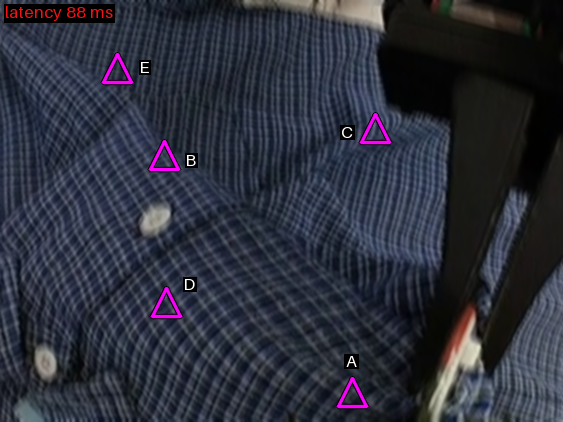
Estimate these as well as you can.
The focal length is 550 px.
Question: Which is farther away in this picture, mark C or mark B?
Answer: Mark C

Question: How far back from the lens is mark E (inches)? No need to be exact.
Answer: ~13 inches

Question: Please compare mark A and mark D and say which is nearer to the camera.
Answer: Mark A

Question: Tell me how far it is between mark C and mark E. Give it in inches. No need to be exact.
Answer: ~7 inches

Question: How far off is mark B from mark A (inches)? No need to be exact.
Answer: ~5 inches

